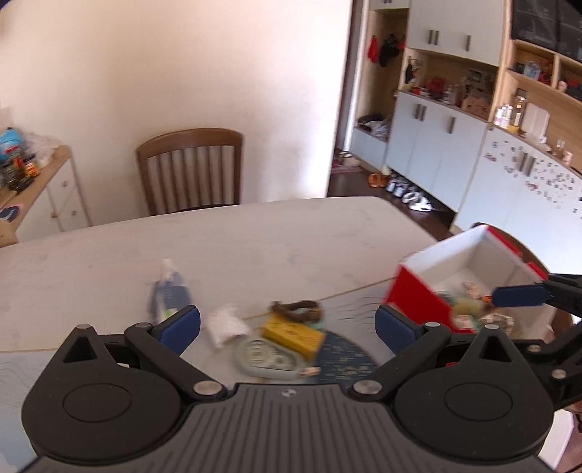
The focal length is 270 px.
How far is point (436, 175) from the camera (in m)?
2.035
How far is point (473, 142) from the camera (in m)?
1.613
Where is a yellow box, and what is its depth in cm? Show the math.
Location: (294, 336)
Endpoints: (286, 347), (298, 322)
Span in the image = √((298 − 286)² + (347 − 322)²) = 28 px
Physical span ≈ 3.4 cm
Depth = focal length × physical span ÷ span in the image = 270 × 3.4 ÷ 28 = 32.8 cm
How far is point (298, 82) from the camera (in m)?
1.092
